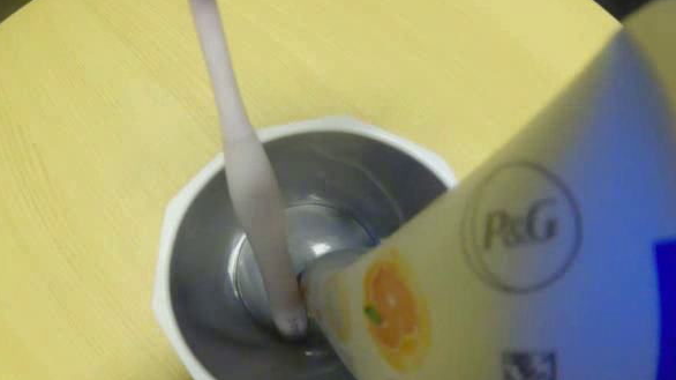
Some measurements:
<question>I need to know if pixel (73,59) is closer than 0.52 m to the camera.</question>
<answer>Yes.</answer>
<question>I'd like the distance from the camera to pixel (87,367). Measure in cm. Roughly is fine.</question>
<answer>17 cm.</answer>
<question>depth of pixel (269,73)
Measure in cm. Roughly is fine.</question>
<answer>25 cm.</answer>
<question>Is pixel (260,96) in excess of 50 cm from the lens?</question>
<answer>No.</answer>
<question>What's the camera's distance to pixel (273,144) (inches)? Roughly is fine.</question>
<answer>4 in.</answer>
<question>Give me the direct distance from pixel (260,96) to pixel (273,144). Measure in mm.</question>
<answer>156 mm.</answer>
